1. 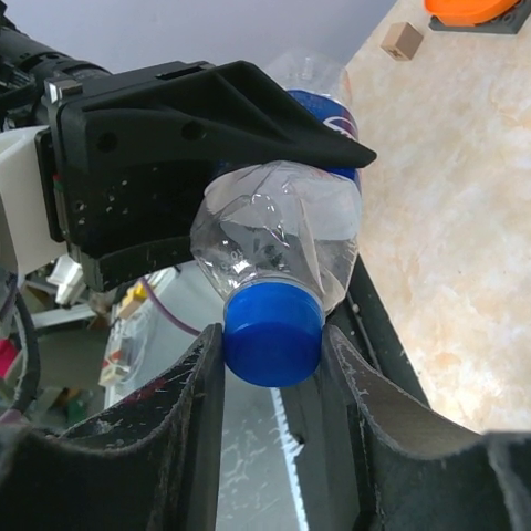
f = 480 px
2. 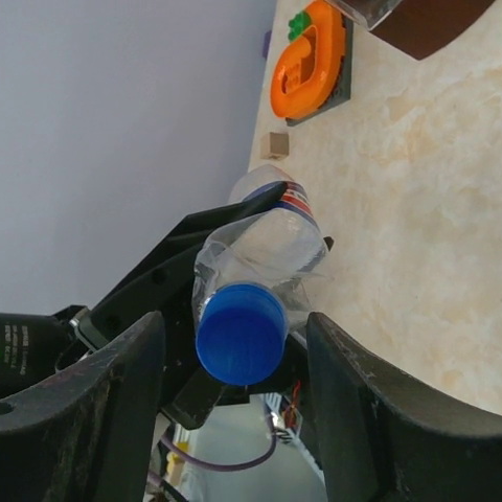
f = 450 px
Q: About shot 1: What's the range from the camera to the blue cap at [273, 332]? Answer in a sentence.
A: Its depth is about 13.2 centimeters.
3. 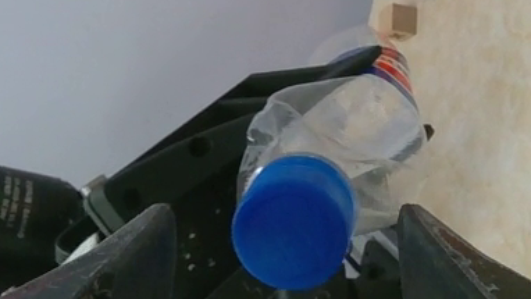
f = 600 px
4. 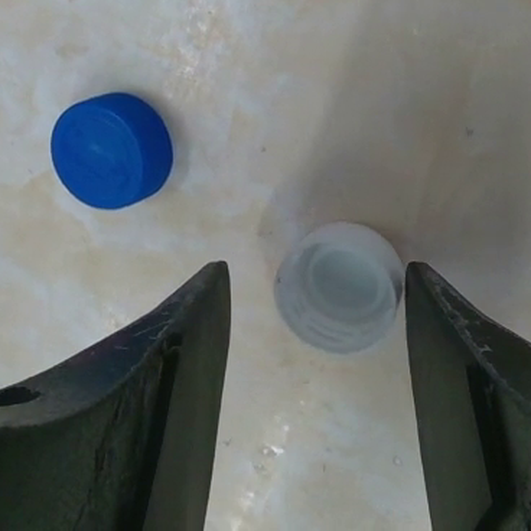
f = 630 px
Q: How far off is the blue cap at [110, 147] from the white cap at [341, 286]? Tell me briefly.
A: Straight line: 6.8 centimeters.
